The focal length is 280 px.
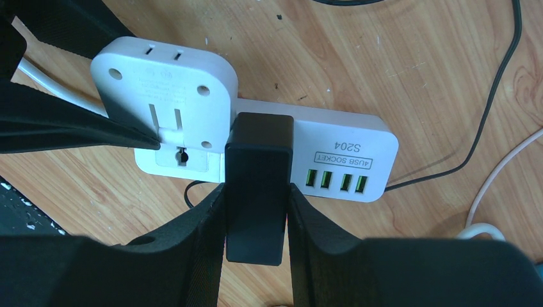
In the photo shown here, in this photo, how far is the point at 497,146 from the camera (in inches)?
7.24

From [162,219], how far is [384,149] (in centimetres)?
18.2

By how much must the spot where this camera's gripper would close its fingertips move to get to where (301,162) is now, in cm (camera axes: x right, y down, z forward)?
(2.5, -1.3, 1.6)

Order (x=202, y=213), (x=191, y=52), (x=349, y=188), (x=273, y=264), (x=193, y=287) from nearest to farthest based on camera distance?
(x=193, y=287), (x=202, y=213), (x=191, y=52), (x=273, y=264), (x=349, y=188)

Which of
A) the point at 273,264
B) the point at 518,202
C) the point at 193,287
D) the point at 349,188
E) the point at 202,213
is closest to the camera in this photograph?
the point at 193,287

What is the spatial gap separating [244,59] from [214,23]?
1.07 inches

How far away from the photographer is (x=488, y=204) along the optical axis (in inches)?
7.99

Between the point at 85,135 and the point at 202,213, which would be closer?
the point at 202,213

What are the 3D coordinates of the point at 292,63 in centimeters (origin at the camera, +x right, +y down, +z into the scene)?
(1.5, -5.5, 17.2)

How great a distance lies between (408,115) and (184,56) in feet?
0.469

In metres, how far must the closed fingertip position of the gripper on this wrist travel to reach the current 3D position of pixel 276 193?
0.026

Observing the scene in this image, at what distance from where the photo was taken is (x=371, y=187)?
0.557 feet

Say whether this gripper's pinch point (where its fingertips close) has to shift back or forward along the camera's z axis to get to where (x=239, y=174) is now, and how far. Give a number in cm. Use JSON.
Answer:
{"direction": "back", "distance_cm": 2.7}

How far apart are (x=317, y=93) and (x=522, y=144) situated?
0.460ft

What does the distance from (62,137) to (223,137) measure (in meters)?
0.082

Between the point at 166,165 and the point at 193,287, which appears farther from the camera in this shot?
the point at 166,165

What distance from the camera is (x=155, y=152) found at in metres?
0.168

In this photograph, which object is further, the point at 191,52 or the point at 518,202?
the point at 518,202

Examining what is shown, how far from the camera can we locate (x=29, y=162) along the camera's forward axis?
8.61 inches

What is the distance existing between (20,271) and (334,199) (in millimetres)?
198

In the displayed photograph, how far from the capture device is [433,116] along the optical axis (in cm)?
17.9

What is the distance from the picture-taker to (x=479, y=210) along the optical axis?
0.205 meters

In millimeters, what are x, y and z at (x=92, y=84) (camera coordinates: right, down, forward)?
(-121, -46, 188)

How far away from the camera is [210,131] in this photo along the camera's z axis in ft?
0.462

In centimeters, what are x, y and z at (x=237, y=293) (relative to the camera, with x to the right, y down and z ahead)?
(-3.1, 13.7, 26.4)

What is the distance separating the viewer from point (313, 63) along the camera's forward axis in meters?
0.171

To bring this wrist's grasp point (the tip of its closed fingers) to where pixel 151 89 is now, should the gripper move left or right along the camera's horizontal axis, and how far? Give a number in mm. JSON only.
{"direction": "left", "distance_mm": 48}
